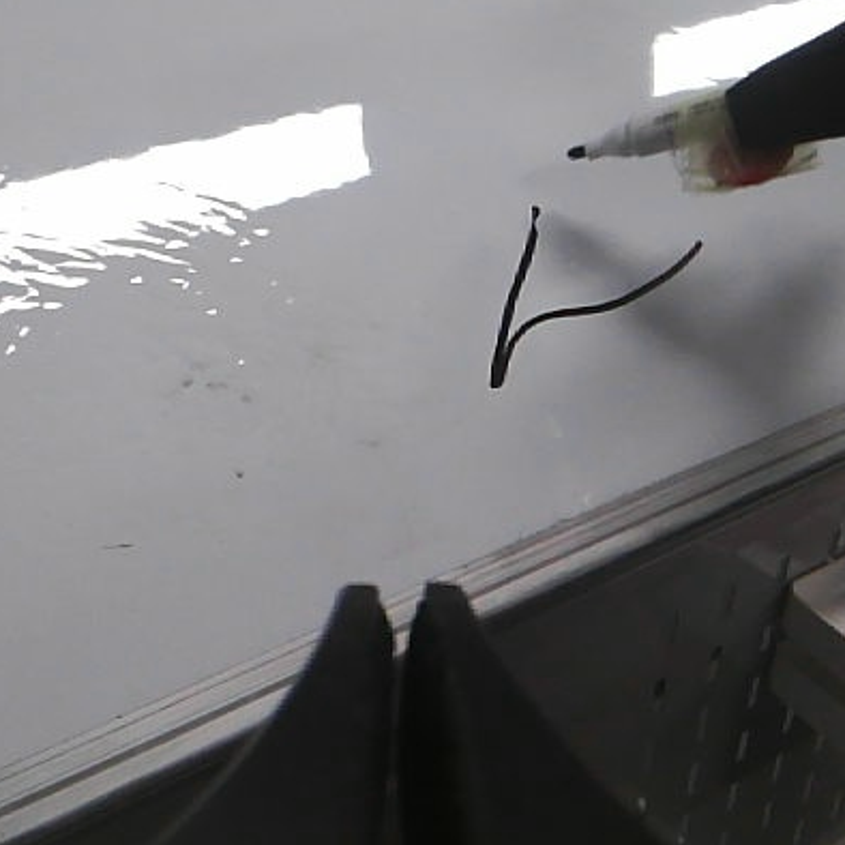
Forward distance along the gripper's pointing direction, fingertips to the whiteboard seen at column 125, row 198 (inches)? 9.6
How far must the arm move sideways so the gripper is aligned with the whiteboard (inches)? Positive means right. -3.4
